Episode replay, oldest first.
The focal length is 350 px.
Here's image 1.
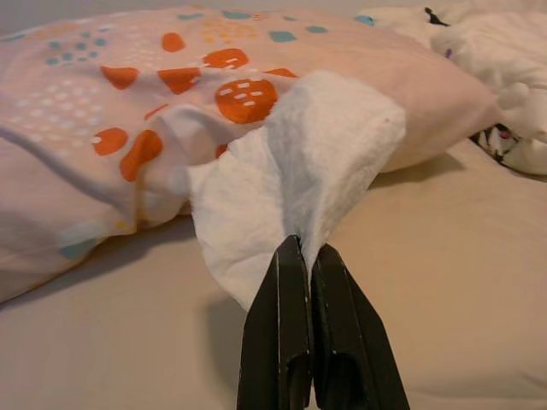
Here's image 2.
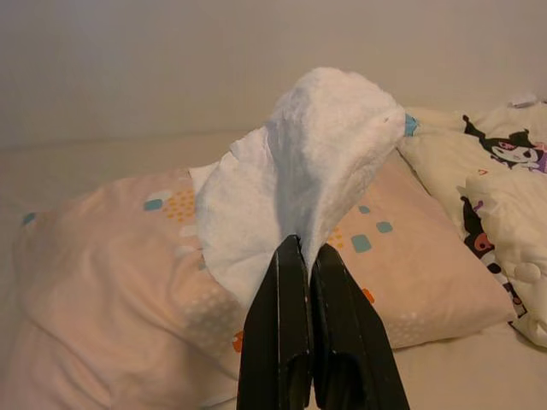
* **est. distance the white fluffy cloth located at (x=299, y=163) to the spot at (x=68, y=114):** 0.976 m.
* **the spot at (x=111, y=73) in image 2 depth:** 0.839 m.
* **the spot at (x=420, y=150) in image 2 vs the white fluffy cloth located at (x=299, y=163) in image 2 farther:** The spot at (x=420, y=150) in image 2.
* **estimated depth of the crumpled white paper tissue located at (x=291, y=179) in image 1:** 0.127 m.
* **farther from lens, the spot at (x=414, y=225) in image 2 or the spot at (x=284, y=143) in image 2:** The spot at (x=414, y=225) in image 2.
